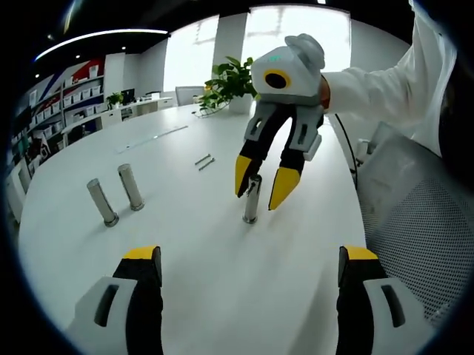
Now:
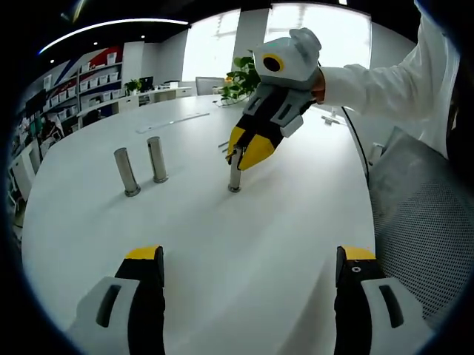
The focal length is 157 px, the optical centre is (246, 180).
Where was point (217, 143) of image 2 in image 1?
[194, 160]
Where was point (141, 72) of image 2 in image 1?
[123, 84]
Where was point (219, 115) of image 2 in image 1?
[198, 126]
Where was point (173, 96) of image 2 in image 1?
[155, 108]
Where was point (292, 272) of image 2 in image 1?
[279, 297]
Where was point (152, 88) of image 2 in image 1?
[134, 100]
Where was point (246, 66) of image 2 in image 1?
[224, 73]
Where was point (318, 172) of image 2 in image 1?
[303, 181]
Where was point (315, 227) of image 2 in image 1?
[302, 245]
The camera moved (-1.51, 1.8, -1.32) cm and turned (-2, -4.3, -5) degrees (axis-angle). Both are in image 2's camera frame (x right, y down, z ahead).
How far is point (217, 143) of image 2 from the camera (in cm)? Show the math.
Match in image 1: (194, 160)
Lens distortion: small
With the camera's turn undone = (194, 160) rotated by (2, 4.3, 5) degrees = (209, 151)
Parallax in x = 209 - 217 = -8 px, too small to triangulate
Estimated depth ~ 33.6 cm
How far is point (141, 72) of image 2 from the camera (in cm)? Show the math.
Match in image 1: (123, 84)
Lens distortion: too large to triangulate
Estimated depth ~ 323.9 cm
